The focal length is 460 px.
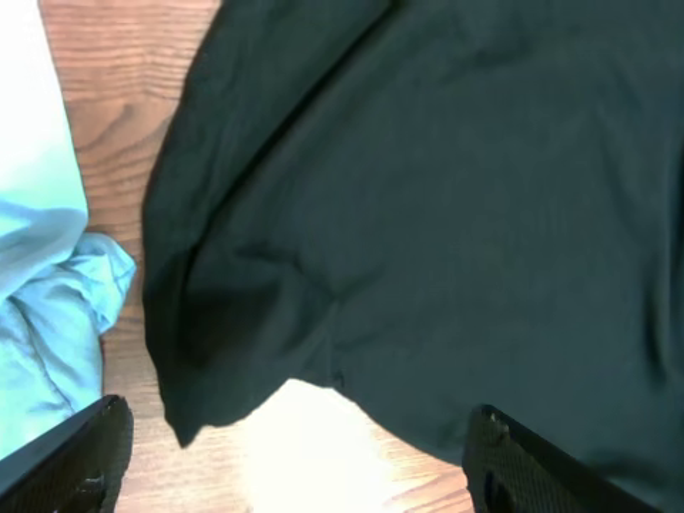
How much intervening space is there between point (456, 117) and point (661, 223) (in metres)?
0.194

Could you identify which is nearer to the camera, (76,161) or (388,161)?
(76,161)

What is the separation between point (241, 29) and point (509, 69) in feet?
0.589

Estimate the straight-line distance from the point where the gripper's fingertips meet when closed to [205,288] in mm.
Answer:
209

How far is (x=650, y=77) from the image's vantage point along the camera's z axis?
0.352 m

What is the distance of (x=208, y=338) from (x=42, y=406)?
0.102 meters

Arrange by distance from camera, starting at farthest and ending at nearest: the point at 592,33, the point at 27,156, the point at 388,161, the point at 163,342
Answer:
the point at 592,33, the point at 388,161, the point at 163,342, the point at 27,156

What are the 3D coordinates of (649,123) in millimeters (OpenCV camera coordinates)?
(225, -98, 360)

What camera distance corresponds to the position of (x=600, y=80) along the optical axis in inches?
13.46

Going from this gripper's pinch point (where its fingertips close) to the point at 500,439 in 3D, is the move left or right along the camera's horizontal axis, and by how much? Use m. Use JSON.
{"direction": "right", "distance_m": 0.037}

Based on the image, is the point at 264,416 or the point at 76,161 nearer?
the point at 76,161

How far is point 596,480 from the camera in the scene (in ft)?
0.217

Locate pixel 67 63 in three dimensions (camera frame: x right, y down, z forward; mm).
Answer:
(-155, -109, 247)

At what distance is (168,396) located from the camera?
0.286 metres

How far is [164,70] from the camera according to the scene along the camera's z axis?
0.262 m

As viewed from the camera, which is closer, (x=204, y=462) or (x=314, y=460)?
(x=204, y=462)

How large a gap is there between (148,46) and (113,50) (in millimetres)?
20

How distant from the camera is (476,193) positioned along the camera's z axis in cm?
33.2

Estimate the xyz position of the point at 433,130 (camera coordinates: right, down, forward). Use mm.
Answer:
(60, -84, 315)

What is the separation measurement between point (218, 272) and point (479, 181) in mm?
189

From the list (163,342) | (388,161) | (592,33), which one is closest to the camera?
(163,342)

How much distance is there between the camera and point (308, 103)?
0.290 metres

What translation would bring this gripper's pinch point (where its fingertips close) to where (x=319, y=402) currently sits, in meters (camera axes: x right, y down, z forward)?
(-0.007, 0.071, 0.237)

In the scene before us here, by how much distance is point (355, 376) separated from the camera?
0.334 meters

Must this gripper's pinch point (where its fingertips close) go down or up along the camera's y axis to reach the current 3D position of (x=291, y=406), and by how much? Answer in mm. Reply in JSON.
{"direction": "down", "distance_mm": 73}

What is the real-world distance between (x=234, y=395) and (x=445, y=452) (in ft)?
0.591

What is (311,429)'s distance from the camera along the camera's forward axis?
33.4 centimetres
